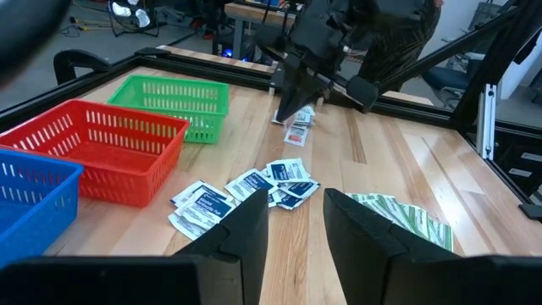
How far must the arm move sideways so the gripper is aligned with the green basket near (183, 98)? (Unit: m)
left 0.161
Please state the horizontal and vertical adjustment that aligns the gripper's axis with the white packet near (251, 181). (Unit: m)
left 0.038; down 0.092
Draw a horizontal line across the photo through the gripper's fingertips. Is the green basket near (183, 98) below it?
no
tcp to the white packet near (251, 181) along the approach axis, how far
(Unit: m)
0.213
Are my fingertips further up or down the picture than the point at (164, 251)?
up
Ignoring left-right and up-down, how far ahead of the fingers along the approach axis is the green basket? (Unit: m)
0.364
